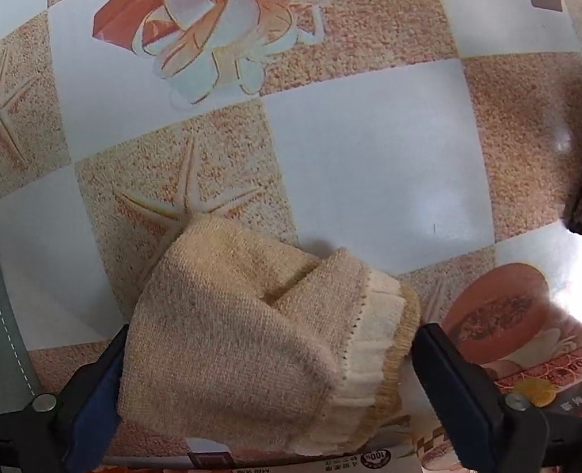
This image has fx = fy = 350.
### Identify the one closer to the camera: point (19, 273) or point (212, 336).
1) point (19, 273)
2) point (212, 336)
2)

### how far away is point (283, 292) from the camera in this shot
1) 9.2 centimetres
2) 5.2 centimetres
1)

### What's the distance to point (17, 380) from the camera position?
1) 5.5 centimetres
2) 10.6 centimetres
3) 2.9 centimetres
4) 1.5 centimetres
2)

